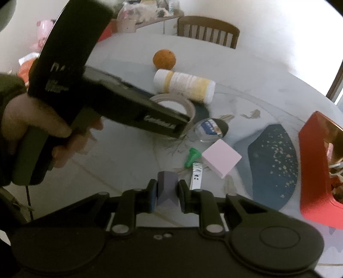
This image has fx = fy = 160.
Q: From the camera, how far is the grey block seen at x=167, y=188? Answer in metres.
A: 0.122
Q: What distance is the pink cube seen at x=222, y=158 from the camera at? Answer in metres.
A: 0.198
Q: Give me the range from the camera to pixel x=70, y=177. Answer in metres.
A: 0.192
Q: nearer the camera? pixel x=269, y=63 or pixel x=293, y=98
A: pixel x=293, y=98
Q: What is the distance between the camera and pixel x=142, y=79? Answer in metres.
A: 0.329
